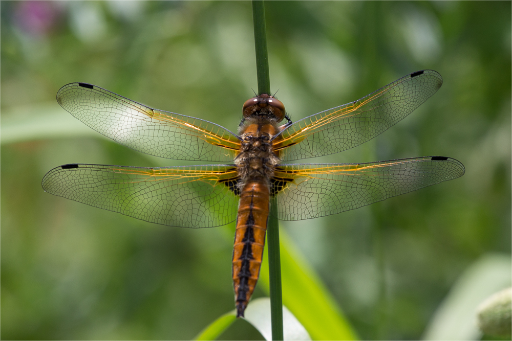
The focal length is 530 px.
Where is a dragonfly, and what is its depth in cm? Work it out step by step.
Position in the image: (245, 164)
Endpoints: (42, 180), (457, 161)
Span in the image = √((457 − 42)² + (180 − 161)²) = 415 px
True span ≈ 7.2 cm
Distance from the camera = focal length × true span ÷ span in the image = 530 × 7.2 ÷ 415 = 9.2 cm
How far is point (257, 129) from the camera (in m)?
0.09
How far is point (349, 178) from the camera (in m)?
0.09
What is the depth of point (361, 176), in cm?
9.0
